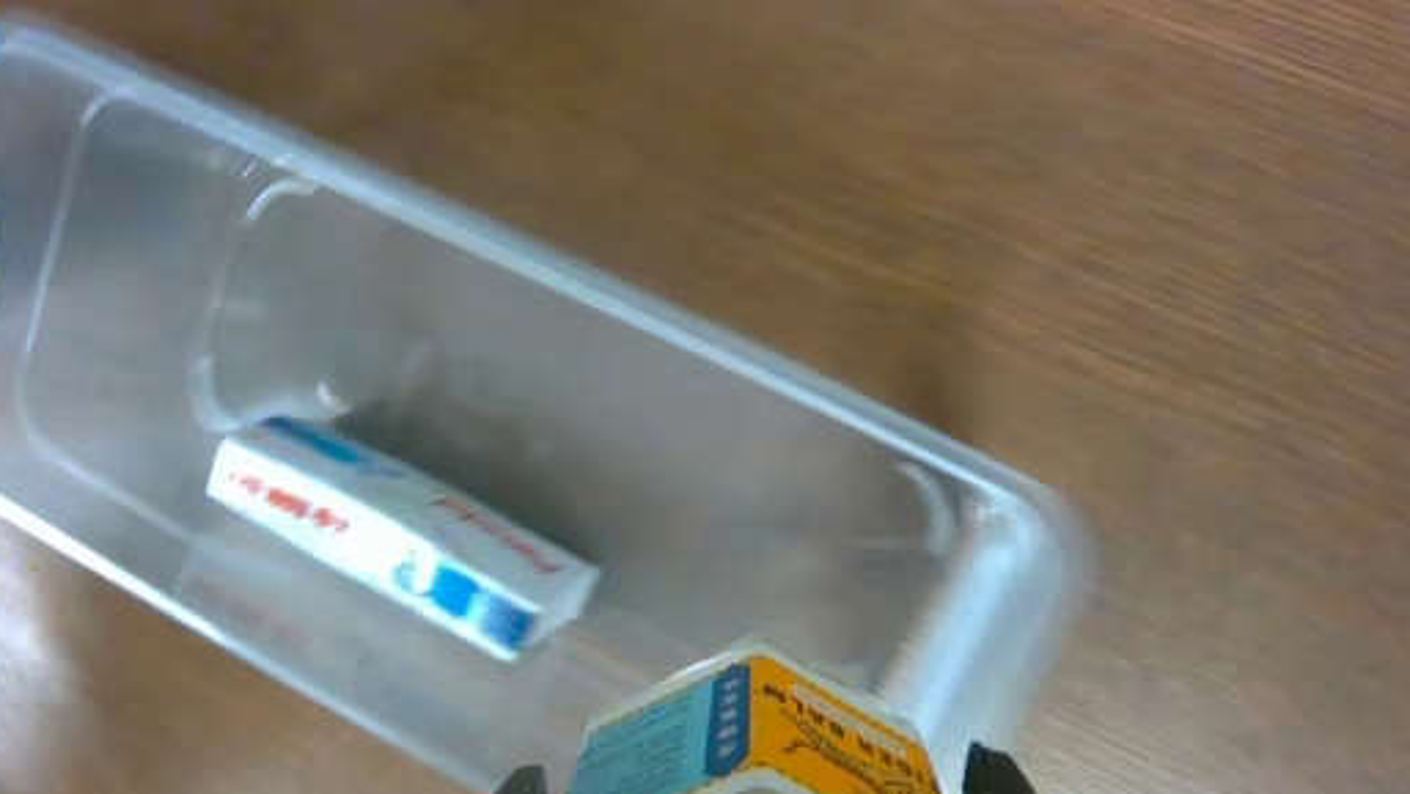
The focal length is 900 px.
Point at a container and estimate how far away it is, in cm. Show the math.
Pixel: (235, 278)
Edge pixels: (340, 709), (553, 253)
Apparent size = sqrt((553 - 340)**2 + (709 - 253)**2) = 503 px
Physical size ~ 20.1 cm
Distance from the camera = focal length * physical size / apparent size = 900 * 20.1 / 503 = 36.0 cm
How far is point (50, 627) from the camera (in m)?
0.388
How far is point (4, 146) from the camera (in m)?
0.256
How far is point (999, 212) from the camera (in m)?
0.281
